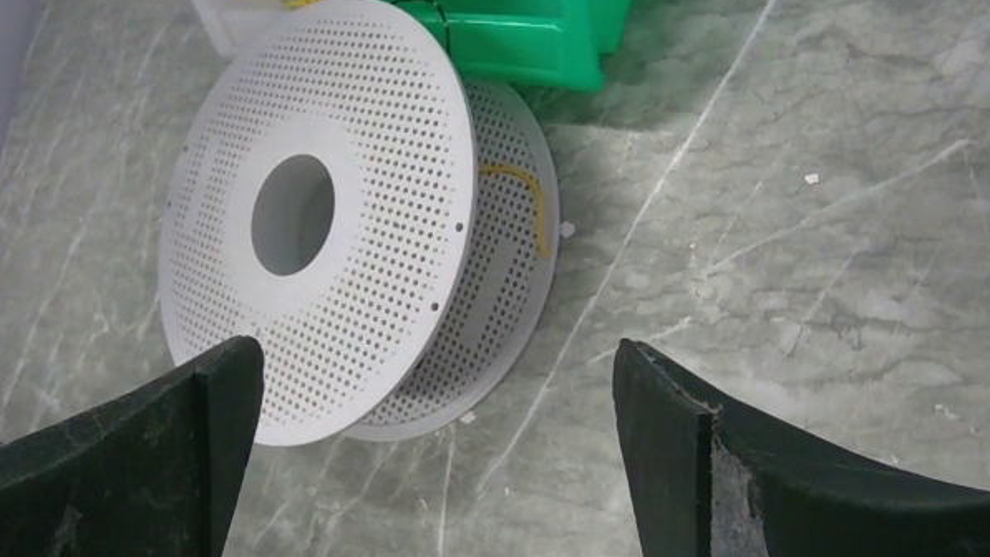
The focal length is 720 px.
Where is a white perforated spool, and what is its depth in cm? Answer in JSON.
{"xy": [501, 292], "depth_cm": 29.9}
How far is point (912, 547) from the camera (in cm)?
5.0
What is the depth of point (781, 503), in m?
0.070
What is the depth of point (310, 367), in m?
0.294
